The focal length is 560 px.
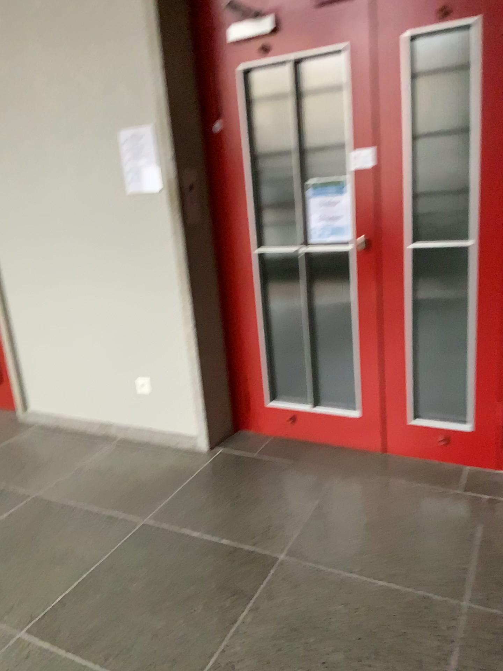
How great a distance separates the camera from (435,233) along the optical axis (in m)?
4.69

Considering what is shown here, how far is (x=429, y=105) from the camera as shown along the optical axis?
4.60m

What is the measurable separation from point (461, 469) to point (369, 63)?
1.90 metres

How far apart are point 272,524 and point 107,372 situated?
4.72 ft

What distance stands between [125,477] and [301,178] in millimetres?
1759

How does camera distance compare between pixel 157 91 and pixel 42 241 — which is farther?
pixel 42 241

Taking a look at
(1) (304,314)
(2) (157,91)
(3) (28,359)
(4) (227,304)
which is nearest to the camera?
(2) (157,91)

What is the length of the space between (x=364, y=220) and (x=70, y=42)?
1.73 metres

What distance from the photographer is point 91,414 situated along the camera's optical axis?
3.44 m

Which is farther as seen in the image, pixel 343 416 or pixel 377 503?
pixel 343 416

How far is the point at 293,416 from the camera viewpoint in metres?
3.07

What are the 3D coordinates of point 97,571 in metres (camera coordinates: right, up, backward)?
(-0.60, -0.95, -2.17)

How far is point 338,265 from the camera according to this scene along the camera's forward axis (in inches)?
107

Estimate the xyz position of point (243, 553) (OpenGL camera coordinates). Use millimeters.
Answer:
(-27, -891, -2203)

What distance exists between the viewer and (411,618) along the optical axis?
181cm

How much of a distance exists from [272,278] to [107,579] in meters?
1.62

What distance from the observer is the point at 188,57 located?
273 cm

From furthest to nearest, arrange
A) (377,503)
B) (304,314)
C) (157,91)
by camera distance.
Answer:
(304,314), (157,91), (377,503)

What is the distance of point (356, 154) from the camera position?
8.30 feet

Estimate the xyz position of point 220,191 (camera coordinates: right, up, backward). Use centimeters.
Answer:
(-16, 71, -288)

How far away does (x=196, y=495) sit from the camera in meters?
2.65

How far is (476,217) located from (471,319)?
449 mm

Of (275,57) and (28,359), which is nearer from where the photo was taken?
(275,57)
